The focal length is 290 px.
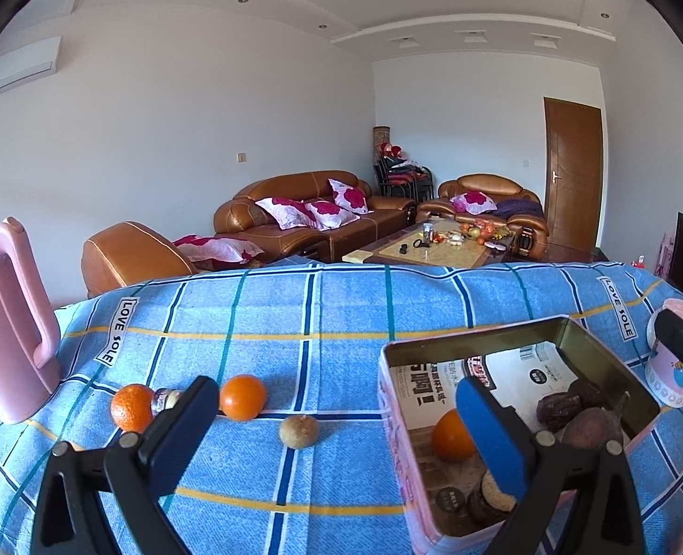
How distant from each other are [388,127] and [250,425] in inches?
184.16

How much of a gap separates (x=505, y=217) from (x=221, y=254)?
2.946 metres

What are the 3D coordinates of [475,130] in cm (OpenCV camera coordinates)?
(190.6, -213.0, 337.5)

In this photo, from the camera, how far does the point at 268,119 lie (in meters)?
2.590

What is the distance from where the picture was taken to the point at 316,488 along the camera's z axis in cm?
14.2

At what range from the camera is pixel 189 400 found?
0.080 m

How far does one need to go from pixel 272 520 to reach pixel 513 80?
467.8 centimetres

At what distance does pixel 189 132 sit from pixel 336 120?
6.838ft

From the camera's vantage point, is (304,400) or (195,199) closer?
(304,400)

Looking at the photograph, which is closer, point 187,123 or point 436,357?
point 436,357

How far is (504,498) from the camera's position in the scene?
0.094 meters

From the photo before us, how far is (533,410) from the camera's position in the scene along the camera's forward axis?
0.176 metres

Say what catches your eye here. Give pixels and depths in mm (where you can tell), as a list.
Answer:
- pink tin tray [394,440]
- pink kettle [9,323]
- small brown fruit [299,432]: 166 mm
- small jar [165,399]: 175 mm

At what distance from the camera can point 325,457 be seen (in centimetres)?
16.5

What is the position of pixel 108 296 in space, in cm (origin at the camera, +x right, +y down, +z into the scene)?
(-32.8, 2.0, 30.3)

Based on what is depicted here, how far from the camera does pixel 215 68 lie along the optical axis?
194.1cm

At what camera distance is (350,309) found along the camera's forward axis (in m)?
0.275

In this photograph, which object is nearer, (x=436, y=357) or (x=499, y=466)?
(x=499, y=466)
